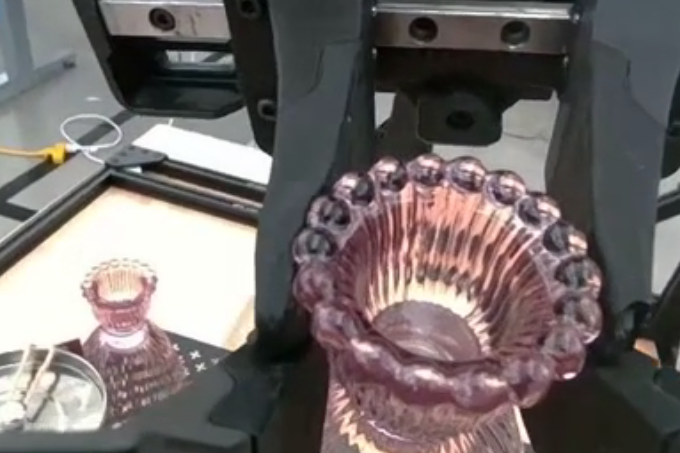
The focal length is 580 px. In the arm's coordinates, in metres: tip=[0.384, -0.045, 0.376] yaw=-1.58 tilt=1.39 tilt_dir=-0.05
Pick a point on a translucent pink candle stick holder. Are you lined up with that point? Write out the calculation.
Translucent pink candle stick holder: at (444, 297)
Spot straight below the gripper: (425, 323)
Gap right in the picture: about -0.001 m
Gap up in the picture: about -0.008 m (measured in the arm's xy plane; from this camera angle, the point appears above the landing spot)
Picture right, in the arm's axes = (cos(yaw), sin(yaw)) = (cos(-1.58), sin(-1.58)) = (-0.009, -1.000)
Picture up, in the arm's axes = (-sin(yaw), cos(yaw)) = (1.000, -0.009)
Move = gap right * picture right + gap up * picture up = -0.001 * (-0.009, -1.000) + (-0.008) * (1.000, -0.009) = (-0.008, 0.001) m
New position = tip + move = (0.384, -0.045) + (-0.008, 0.001) = (0.376, -0.044) m
Length of the move = sqrt((-0.008)^2 + 0.001^2) = 0.008 m
Lined up (within 0.02 m)? 0.008 < 0.02, so yes
